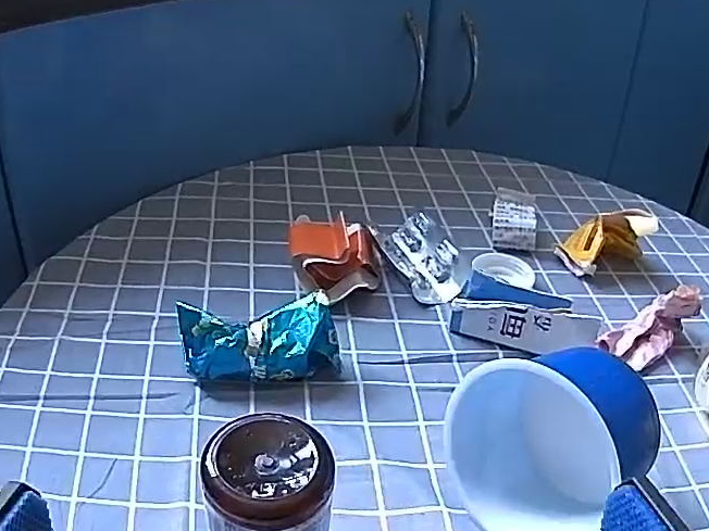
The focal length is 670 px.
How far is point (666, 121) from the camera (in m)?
0.90
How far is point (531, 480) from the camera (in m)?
0.29
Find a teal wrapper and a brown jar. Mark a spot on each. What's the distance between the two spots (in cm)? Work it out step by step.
Teal wrapper: pixel (294, 342), depth ≈ 32.4 cm
Brown jar: pixel (263, 465), depth ≈ 21.1 cm
Difference across the image ≈ 3.4 cm
Depth difference = 32.4 − 21.1 = 11.3 cm
Total distance = √(difference across the image² + depth difference²) = √(3.4² + 11.3²) = 11.8 cm
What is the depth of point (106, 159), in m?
0.45
